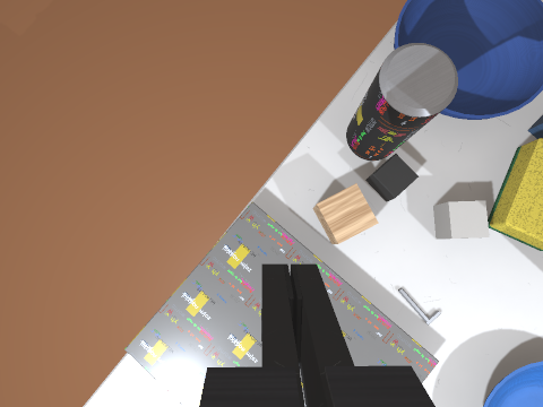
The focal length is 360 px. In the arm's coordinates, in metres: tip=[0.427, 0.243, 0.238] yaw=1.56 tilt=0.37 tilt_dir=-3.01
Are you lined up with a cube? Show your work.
Cube: pixel (345, 215)
Where the gripper would land: (283, 264)
Gap right in the image ~ 0.056 m
Gap up in the image ~ 0.045 m
Image right, in the arm's axes = (cos(yaw), sin(yaw)) = (cos(1.56), sin(1.56)) = (0.011, 1.000)
Image up, in the arm's axes = (-sin(yaw), cos(yaw)) = (-1.000, 0.011)
Move = gap right * image right + gap up * image up = 0.056 * (0.011, 1.000) + 0.045 * (-1.000, 0.011) = (-0.044, 0.056) m
Target = tip + move = (0.427, 0.243) + (-0.044, 0.056) = (0.383, 0.299) m
Length of the move = sqrt((-0.044)**2 + 0.056**2) = 0.071 m
Lined up (within 0.02 m)? 0.071 >= 0.02, so no
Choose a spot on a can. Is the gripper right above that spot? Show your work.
Can: pixel (402, 100)
Where the gripper would land: (283, 264)
Gap right in the image ~ 0.079 m
Gap up in the image ~ 0.114 m
Image right, in the arm's axes = (cos(yaw), sin(yaw)) = (cos(1.56), sin(1.56)) = (0.011, 1.000)
Image up, in the arm's axes = (-sin(yaw), cos(yaw)) = (-1.000, 0.011)
Move = gap right * image right + gap up * image up = 0.079 * (0.011, 1.000) + 0.114 * (-1.000, 0.011) = (-0.113, 0.080) m
Target = tip + move = (0.427, 0.243) + (-0.113, 0.080) = (0.314, 0.323) m
Length of the move = sqrt((-0.113)**2 + 0.080**2) = 0.138 m
Lined up (within 0.02 m)? 0.138 >= 0.02, so no
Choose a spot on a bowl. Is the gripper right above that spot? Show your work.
Bowl: pixel (487, 50)
Where the gripper would land: (283, 264)
Gap right in the image ~ 0.214 m
Gap up in the image ~ 0.220 m
Image right, in the arm's axes = (cos(yaw), sin(yaw)) = (cos(1.56), sin(1.56)) = (0.011, 1.000)
Image up, in the arm's axes = (-sin(yaw), cos(yaw)) = (-1.000, 0.011)
Move = gap right * image right + gap up * image up = 0.214 * (0.011, 1.000) + 0.220 * (-1.000, 0.011) = (-0.218, 0.216) m
Target = tip + move = (0.427, 0.243) + (-0.218, 0.216) = (0.209, 0.459) m
Length of the move = sqrt((-0.218)**2 + 0.216**2) = 0.307 m
Lined up (within 0.02 m)? 0.307 >= 0.02, so no
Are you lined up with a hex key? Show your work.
Hex key: pixel (417, 309)
Where the gripper would land: (283, 264)
Gap right in the image ~ 0.129 m
Gap up in the image ~ -0.044 m
Image right, in the arm's axes = (cos(yaw), sin(yaw)) = (cos(1.56), sin(1.56)) = (0.011, 1.000)
Image up, in the arm's axes = (-sin(yaw), cos(yaw)) = (-1.000, 0.011)
Move = gap right * image right + gap up * image up = 0.129 * (0.011, 1.000) + (-0.044) * (-1.000, 0.011) = (0.045, 0.129) m
Target = tip + move = (0.427, 0.243) + (0.045, 0.129) = (0.472, 0.372) m
Length of the move = sqrt(0.045**2 + 0.129**2) = 0.137 m
Lined up (within 0.02 m)? 0.137 >= 0.02, so no
